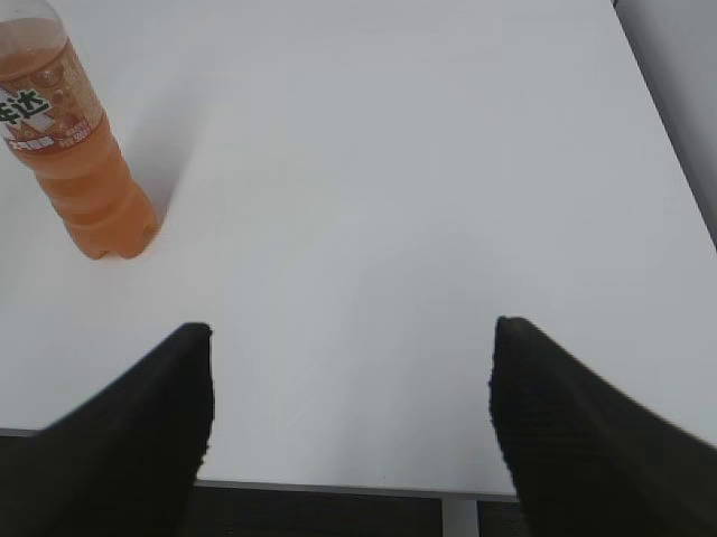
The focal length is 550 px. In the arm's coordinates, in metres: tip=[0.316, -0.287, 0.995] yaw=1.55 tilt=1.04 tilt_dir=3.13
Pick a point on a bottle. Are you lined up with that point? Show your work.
Bottle: at (53, 120)
Spot straight below the gripper: (357, 533)
Offset right in the picture ≈ -0.177 m
Offset up in the picture ≈ 0.206 m
Picture right, in the arm's axes = (cos(yaw), sin(yaw)) = (cos(1.55), sin(1.55)) = (0.021, 1.000)
Picture up, in the arm's axes = (-sin(yaw), cos(yaw)) = (-1.000, 0.021)
Move = offset right · picture right + offset up · picture up = -0.177 · (0.021, 1.000) + 0.206 · (-1.000, 0.021) = (-0.210, -0.173) m
New position = tip + move = (0.316, -0.287) + (-0.210, -0.173) = (0.106, -0.460) m
Distance to move = √((-0.210)² + (-0.173)²) = 0.272 m
Lined up (within 0.02 m)? 0.272 ≥ 0.02, so no
